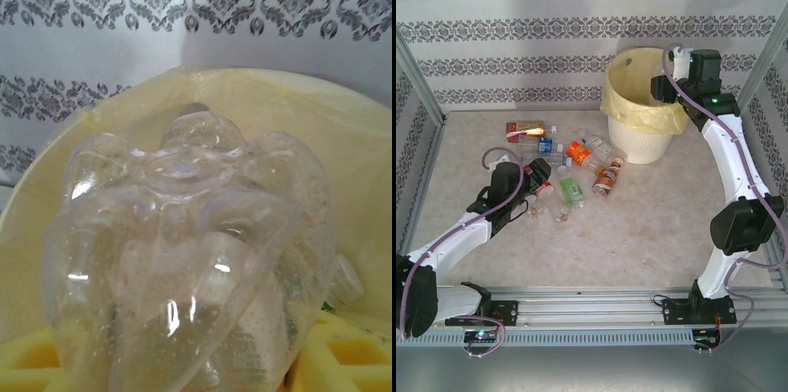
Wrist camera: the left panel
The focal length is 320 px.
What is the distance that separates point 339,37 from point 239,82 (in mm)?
96

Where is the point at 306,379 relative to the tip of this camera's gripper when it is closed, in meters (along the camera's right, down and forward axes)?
(0.021, 0.002, -0.027)

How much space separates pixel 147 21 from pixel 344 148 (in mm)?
212

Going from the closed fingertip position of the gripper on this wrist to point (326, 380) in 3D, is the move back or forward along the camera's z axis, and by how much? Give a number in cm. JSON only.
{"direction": "back", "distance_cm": 3.7}

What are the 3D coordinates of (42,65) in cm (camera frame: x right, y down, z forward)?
(-18.2, -15.4, 38.0)

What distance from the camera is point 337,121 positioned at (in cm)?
23.1

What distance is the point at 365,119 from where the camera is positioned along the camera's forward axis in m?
0.217

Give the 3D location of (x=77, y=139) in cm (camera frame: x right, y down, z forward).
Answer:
(-8.5, -4.0, 23.1)

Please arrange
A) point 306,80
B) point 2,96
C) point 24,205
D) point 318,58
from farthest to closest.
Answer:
point 2,96 > point 318,58 > point 306,80 > point 24,205

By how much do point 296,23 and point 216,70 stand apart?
0.267 feet

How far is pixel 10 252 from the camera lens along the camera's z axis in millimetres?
182

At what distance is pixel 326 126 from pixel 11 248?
226mm

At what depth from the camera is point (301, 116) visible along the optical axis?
0.248 meters

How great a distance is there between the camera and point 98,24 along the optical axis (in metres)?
0.318

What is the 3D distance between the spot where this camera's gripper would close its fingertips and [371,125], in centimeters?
18.9

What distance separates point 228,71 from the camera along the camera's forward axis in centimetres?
25.2

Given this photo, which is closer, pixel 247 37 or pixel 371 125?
pixel 371 125

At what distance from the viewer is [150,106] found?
25.7 cm

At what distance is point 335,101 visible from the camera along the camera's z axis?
0.745ft

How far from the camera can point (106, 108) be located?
0.779 ft

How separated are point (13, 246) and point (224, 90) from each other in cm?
18.8

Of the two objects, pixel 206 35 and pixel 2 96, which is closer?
pixel 206 35

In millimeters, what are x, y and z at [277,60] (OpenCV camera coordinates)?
(75, -125, 295)

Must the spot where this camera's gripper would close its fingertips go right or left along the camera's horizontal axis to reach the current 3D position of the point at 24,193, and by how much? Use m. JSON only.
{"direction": "left", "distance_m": 0.109}

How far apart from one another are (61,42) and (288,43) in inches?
9.36

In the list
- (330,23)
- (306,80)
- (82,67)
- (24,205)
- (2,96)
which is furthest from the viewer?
(2,96)

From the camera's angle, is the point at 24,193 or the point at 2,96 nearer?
the point at 24,193
